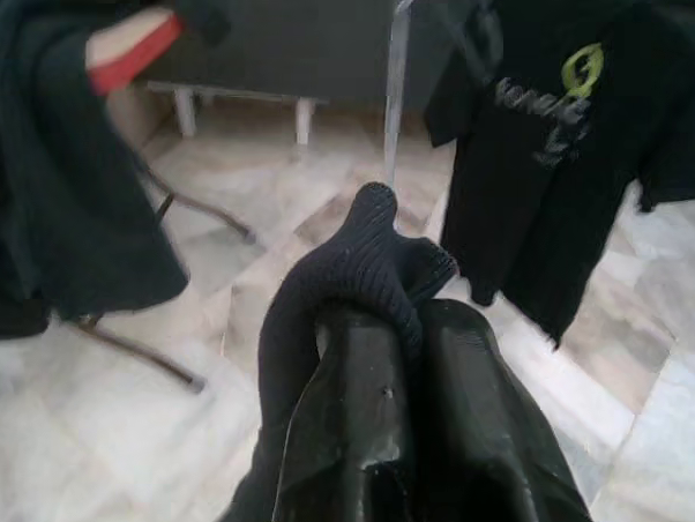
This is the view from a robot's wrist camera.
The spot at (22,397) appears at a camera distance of 89.6 cm.
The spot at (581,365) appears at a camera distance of 103.8 cm.
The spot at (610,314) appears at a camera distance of 116.1 cm.
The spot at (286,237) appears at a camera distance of 129.9 cm.
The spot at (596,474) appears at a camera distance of 86.4 cm.
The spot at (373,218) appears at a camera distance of 10.0 cm.
